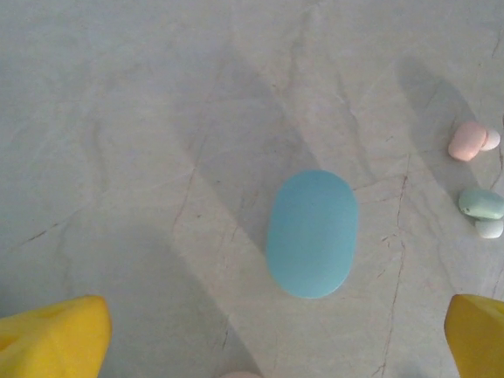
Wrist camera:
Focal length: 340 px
Can the hand, opened 2 centimetres, get around the pale blue pebble-shaped charging case? Answer yes or no. no
how big is the pale blue pebble-shaped charging case lengthwise
Use centimetres. My estimate is 5.9 centimetres.
